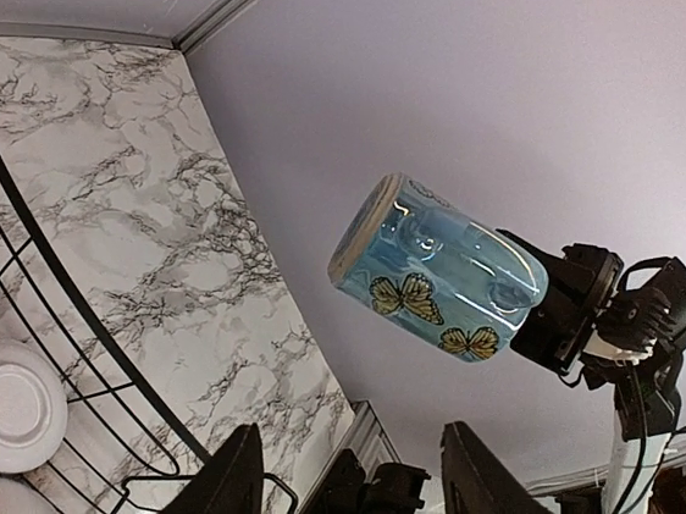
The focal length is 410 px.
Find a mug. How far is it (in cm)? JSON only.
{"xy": [436, 272], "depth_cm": 22.2}
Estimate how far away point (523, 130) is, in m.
0.51
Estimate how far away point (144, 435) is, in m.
0.35
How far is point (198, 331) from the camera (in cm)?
46.9
